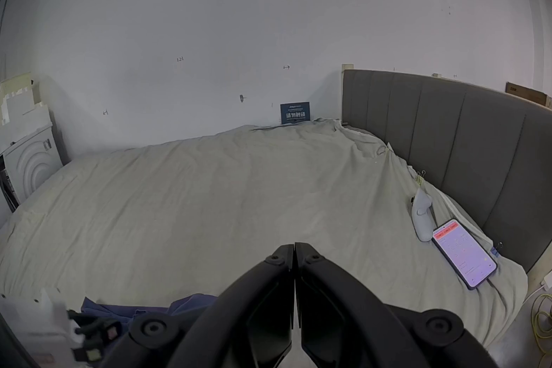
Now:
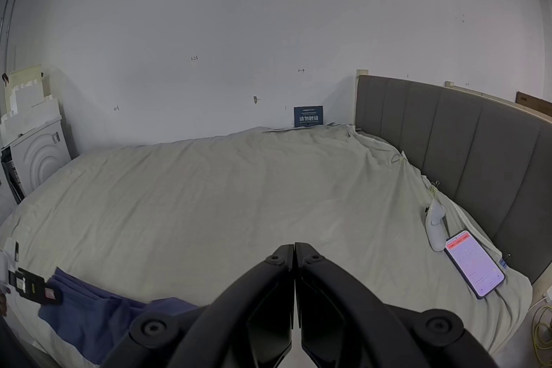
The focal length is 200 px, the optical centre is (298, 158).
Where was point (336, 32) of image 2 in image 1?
[320, 28]
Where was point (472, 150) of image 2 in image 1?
[457, 138]
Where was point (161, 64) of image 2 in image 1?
[148, 67]
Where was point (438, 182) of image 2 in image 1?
[424, 172]
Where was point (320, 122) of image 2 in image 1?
[307, 118]
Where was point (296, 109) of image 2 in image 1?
[283, 106]
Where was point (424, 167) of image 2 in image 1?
[410, 158]
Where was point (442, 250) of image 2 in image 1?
[429, 240]
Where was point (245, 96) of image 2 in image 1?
[231, 95]
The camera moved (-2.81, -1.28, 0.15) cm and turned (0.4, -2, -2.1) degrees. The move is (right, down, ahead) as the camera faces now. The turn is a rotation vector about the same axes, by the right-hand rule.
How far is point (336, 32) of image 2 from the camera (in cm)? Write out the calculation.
Same point in image 1: (320, 28)
Lens distortion: too large to triangulate
Estimated depth ≈ 101.5 cm
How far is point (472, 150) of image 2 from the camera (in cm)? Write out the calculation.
Same point in image 1: (457, 138)
Lens distortion: too large to triangulate
Estimated depth ≈ 36.9 cm
